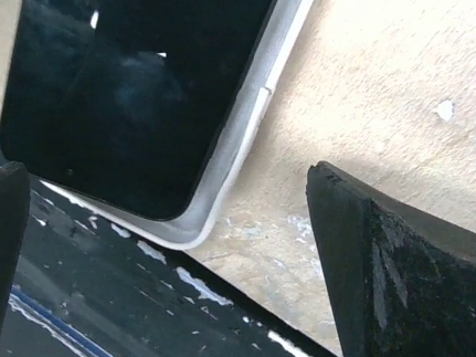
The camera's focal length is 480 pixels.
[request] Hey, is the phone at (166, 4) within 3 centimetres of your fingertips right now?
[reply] no
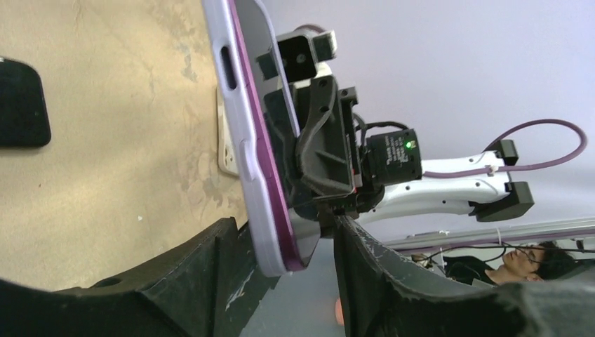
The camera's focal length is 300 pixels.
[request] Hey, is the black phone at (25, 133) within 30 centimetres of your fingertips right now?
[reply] yes
